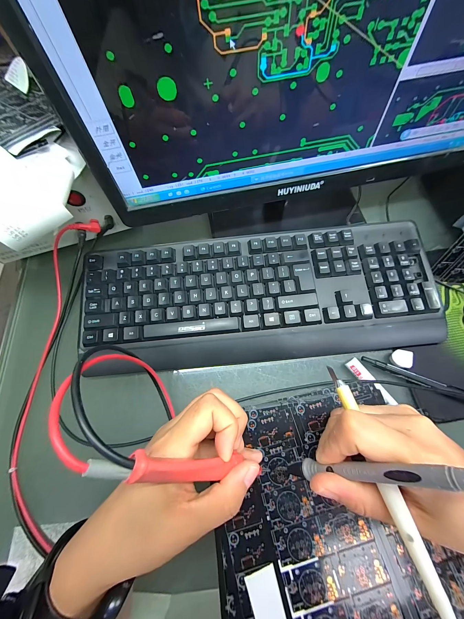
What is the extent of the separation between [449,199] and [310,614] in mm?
495

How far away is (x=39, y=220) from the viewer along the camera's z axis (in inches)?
7.82

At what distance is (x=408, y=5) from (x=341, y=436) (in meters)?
0.310

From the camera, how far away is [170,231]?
38.2cm

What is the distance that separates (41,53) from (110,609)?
1.207ft

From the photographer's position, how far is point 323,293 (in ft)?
0.910

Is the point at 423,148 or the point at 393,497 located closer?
the point at 393,497

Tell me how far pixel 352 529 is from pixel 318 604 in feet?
0.171

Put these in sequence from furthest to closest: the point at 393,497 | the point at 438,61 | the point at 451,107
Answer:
the point at 451,107, the point at 438,61, the point at 393,497

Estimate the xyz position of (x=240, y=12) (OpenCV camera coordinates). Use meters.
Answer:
(0.006, -0.206, 0.155)

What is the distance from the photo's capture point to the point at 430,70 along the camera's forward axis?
19.9 centimetres

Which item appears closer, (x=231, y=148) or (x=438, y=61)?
(x=438, y=61)

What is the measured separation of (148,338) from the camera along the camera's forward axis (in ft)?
0.866

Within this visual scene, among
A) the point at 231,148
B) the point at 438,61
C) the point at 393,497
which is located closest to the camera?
the point at 393,497

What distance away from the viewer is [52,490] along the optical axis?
0.792 ft

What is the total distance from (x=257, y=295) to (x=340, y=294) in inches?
3.93

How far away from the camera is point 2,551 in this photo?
9.35 inches

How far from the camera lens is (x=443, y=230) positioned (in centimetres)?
33.9

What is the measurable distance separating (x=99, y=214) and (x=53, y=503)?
34.5 centimetres

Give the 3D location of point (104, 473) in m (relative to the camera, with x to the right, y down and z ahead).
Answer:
(-0.058, 0.075, 0.102)

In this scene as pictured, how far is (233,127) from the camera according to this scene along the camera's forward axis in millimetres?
411

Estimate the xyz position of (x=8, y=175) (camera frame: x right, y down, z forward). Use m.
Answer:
(-0.184, -0.110, 0.183)

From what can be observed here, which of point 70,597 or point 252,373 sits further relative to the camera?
point 252,373
